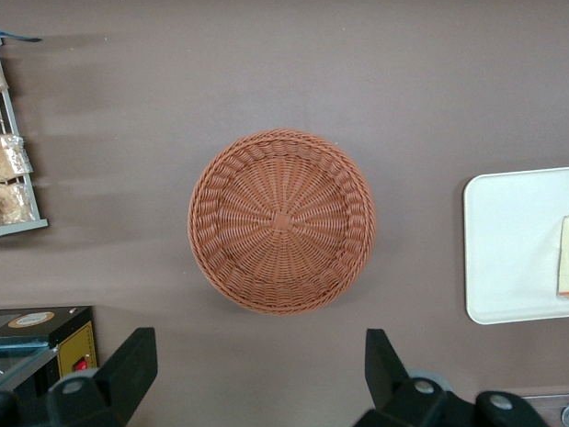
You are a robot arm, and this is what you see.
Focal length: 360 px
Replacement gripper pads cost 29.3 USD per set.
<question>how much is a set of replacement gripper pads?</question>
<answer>A set costs 29.3 USD.</answer>
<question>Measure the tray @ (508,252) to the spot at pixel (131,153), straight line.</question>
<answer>67.1 centimetres</answer>
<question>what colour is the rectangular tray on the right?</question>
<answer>white</answer>
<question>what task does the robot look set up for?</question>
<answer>probably tabletop pick-and-place</answer>
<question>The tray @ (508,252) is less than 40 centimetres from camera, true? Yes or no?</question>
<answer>no</answer>
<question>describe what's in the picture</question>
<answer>A round woven basket sits in the middle of a grey surface, with a white tray on the right, a rack of bagged items on the left, a black and yellow object at lower left and black gripper fingers at the bottom.</answer>
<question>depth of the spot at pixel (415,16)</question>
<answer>57.4 centimetres, roughly.</answer>
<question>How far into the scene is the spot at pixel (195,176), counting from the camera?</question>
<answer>60.5 centimetres from the camera.</answer>
